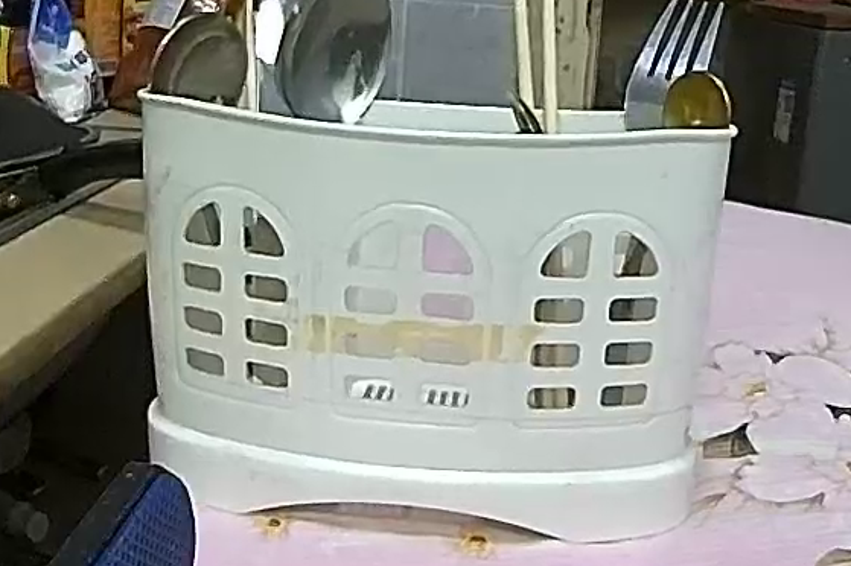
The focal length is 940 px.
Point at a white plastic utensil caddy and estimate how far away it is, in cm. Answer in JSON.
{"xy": [423, 303], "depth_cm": 26.2}
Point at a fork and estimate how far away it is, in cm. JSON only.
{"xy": [685, 35], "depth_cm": 32.4}
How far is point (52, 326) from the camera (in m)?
0.391
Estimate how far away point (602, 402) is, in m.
0.277
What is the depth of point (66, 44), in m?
0.824
